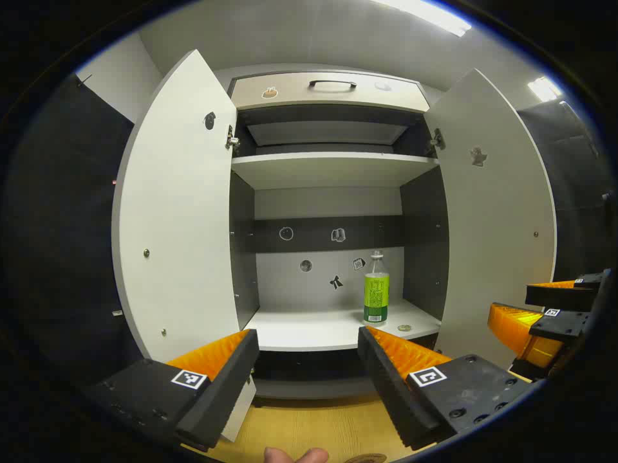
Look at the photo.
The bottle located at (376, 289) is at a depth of 453 millimetres.
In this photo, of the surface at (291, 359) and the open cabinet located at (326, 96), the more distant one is the surface at (291, 359).
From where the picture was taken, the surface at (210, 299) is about 283 millimetres away.
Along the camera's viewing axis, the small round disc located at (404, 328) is 414 millimetres out.
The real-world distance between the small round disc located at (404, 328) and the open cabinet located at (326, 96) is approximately 662 millimetres.
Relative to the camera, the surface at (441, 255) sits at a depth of 426 millimetres.
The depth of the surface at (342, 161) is 443 millimetres.
